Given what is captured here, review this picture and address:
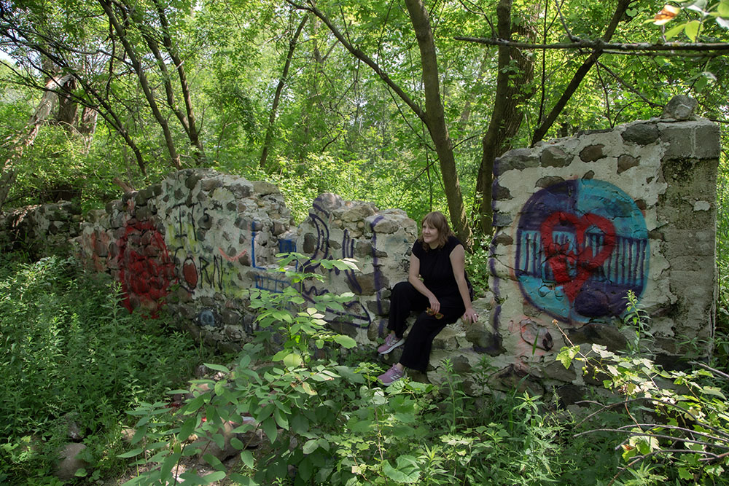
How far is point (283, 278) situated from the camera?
4496 millimetres

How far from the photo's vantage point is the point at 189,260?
18.3 feet

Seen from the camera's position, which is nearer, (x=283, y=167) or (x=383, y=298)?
(x=383, y=298)

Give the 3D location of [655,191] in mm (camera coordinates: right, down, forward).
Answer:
(1698, -302, 2709)

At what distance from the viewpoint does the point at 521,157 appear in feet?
10.2

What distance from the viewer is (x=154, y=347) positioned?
4.70 metres

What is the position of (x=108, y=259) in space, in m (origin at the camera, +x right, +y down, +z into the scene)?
(-3.95, 0.26, 7.17)

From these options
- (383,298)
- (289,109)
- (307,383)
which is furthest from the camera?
(289,109)

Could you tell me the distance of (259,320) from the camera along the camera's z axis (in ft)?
7.36

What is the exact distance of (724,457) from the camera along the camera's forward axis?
177 cm

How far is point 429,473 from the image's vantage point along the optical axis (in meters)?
1.97

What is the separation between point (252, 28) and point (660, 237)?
855 cm

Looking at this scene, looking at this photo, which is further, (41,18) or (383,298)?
(41,18)

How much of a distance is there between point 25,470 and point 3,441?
1.71 ft

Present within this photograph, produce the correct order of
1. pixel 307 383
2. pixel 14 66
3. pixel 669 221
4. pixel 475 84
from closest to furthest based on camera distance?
pixel 307 383 → pixel 669 221 → pixel 475 84 → pixel 14 66

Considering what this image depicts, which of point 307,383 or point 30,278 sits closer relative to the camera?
point 307,383

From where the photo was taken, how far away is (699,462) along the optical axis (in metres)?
1.88

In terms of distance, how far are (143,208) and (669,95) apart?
6458 mm

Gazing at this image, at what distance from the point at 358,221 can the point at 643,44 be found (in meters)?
2.39

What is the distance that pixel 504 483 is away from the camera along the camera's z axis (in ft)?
7.28

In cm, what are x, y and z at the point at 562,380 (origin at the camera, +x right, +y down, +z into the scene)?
(128, 89, 300)

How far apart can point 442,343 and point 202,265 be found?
3.15 metres

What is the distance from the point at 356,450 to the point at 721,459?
1.43 meters
